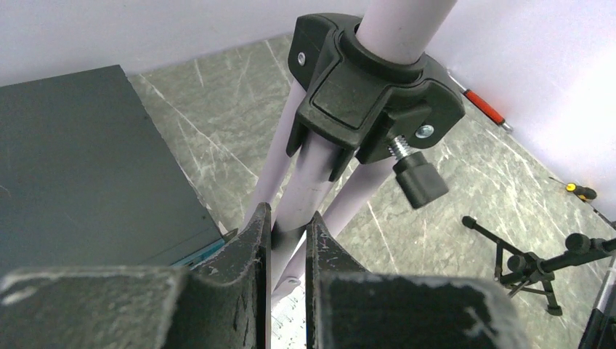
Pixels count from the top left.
[request] Which is farther out, the spot at pixel (x=513, y=122) or the spot at pixel (x=393, y=294)?
A: the spot at pixel (x=393, y=294)
B: the spot at pixel (x=513, y=122)
[reply] B
[request] Which is farther out, the spot at pixel (x=479, y=38) or the spot at pixel (x=178, y=81)?
A: the spot at pixel (x=479, y=38)
B: the spot at pixel (x=178, y=81)
[reply] A
[request] Which is farther out, the spot at pixel (x=574, y=225) or the spot at pixel (x=576, y=257)?
A: the spot at pixel (x=574, y=225)
B: the spot at pixel (x=576, y=257)
[reply] A
[request] At what distance from the camera does the spot at pixel (x=499, y=71) appear?
A: 190 mm
B: 679 mm
C: 359 mm
[reply] B
[request] What's the 3D distance the spot at pixel (x=479, y=38) to the spot at pixel (x=574, y=225)?
A: 422 mm
B: 878 mm
[reply] A
